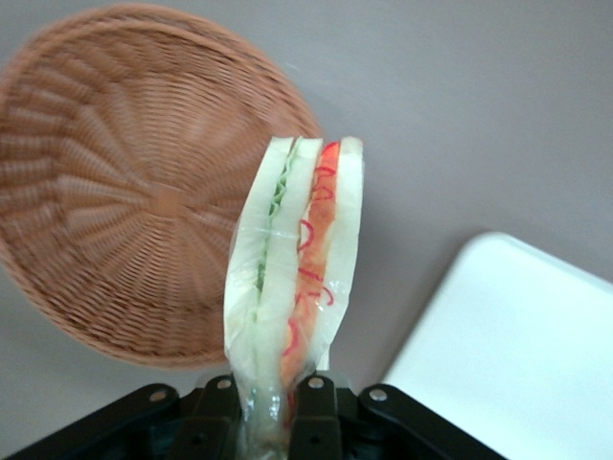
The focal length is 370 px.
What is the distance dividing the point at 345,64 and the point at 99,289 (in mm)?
308

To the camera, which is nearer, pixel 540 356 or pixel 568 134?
pixel 568 134

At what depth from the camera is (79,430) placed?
0.095 metres

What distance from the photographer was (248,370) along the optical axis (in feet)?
0.403

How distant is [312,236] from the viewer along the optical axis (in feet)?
0.462

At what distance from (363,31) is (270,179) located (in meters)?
0.218

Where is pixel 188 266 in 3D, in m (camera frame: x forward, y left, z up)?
(0.353, 0.115, -0.030)

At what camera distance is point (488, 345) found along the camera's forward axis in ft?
1.220

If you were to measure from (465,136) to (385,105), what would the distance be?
0.249 feet

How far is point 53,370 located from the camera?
0.402 meters

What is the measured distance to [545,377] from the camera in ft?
1.241

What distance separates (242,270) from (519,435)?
1.361 ft

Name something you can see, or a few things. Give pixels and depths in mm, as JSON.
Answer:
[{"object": "tray", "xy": [517, 356], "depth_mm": 373}, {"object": "sandwich", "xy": [292, 288], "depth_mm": 132}, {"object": "basket", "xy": [125, 212], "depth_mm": 341}]

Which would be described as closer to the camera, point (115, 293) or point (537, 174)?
point (537, 174)

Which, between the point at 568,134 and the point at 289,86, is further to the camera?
the point at 568,134

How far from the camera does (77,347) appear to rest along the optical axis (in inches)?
15.52

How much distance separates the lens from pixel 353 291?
365 mm

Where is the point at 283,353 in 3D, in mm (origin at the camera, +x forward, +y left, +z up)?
(124, 9, -39)
